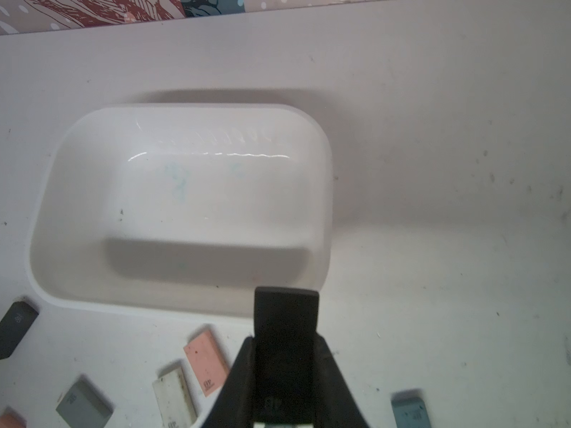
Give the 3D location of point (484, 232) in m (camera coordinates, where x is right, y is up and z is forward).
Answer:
(0.188, -0.016, 0.229)

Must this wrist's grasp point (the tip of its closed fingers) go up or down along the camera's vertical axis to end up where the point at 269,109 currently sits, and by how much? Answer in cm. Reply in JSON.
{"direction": "up", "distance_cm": 13.1}

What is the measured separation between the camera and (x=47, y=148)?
0.289 meters

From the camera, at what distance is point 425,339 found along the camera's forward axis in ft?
0.702

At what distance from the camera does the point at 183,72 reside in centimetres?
29.8

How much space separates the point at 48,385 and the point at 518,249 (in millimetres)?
460

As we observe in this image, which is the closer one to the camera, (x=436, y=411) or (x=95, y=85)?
(x=436, y=411)

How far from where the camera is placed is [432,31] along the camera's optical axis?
0.282m

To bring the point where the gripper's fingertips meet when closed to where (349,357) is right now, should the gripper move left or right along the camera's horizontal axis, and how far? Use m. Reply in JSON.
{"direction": "right", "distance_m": 0.057}

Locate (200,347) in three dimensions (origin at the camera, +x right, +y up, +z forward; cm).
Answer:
(-7.7, -11.2, 21.7)

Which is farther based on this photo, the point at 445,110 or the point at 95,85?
the point at 95,85

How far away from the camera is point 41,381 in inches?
9.09

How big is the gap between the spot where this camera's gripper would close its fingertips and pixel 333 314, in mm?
141

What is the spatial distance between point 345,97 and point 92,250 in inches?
12.22

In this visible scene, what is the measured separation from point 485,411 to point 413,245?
0.435 ft

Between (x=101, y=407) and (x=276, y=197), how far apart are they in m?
0.242

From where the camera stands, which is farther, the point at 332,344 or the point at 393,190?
the point at 393,190

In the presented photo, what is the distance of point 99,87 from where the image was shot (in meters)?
0.303

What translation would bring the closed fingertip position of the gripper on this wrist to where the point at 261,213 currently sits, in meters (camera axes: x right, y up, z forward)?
(-0.024, 0.050, 0.151)

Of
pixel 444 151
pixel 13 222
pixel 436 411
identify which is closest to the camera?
pixel 436 411

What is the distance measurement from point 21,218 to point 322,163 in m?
0.346

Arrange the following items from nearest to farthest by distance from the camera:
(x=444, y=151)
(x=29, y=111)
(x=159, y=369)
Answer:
(x=159, y=369), (x=444, y=151), (x=29, y=111)

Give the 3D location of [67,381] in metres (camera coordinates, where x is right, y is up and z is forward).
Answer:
(-0.210, -0.151, 0.229)

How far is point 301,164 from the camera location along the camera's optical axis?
245 mm

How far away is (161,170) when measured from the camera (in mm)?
265

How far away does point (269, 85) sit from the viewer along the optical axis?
0.284m

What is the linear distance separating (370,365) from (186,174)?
0.823 feet
